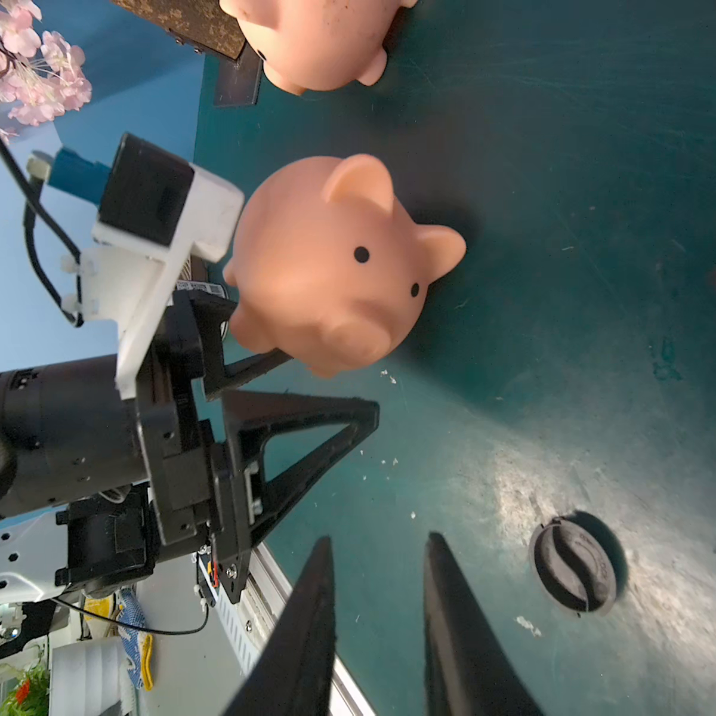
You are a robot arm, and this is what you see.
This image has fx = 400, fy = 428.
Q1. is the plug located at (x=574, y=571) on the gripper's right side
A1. Yep.

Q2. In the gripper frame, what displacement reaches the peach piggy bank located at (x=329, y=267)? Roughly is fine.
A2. 2 centimetres left, 3 centimetres up, 11 centimetres forward.

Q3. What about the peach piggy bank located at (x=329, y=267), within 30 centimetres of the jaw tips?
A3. Yep.

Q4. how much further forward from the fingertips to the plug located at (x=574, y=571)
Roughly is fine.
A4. 5 centimetres.

